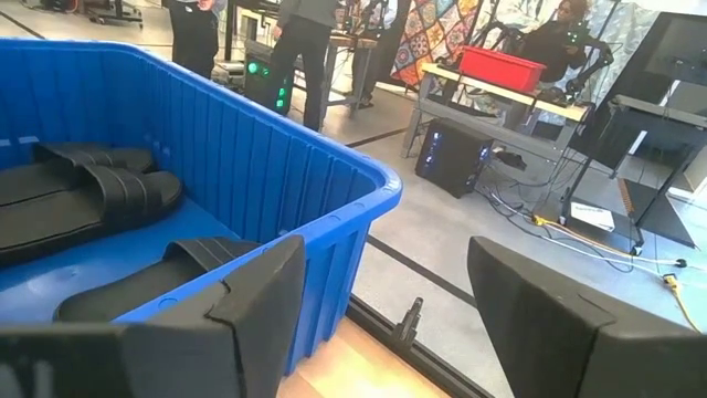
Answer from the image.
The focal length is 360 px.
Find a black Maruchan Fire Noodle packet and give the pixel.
No black Maruchan Fire Noodle packet in view, so I can't say.

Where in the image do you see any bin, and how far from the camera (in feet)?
x=331, y=276, 1 foot

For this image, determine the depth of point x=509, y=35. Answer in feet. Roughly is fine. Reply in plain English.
From the viewpoint of this photo, point x=509, y=35 is 10 feet away.

